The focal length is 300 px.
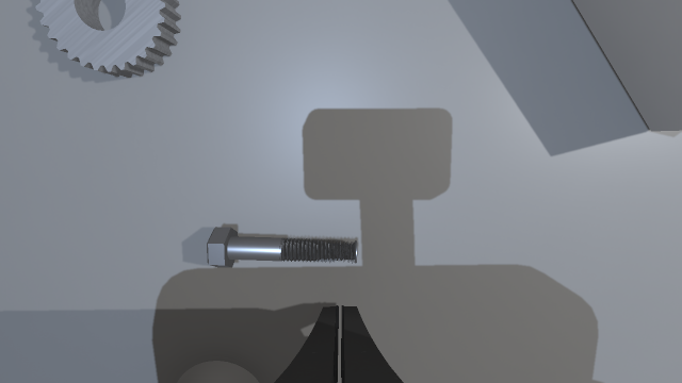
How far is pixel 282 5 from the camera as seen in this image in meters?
0.095

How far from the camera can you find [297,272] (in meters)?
0.110

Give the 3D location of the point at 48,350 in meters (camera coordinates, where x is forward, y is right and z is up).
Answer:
(0.116, -0.113, -0.062)

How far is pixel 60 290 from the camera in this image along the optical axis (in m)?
0.112

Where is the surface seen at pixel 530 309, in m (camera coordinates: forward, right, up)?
(0.111, 0.070, -0.044)

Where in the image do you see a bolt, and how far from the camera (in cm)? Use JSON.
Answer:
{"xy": [272, 249], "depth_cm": 9.8}

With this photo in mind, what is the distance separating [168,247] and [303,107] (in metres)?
0.070

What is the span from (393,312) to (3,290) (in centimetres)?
14.6

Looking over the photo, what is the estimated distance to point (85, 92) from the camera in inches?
3.93

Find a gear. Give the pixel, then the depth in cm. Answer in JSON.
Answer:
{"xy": [116, 45], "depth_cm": 8.9}

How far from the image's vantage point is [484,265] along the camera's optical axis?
0.108 m

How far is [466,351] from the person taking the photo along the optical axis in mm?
114

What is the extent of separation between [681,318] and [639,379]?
28 millimetres

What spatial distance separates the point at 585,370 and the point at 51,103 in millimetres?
215

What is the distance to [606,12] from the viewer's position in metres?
0.086

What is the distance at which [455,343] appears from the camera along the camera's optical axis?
0.114 metres
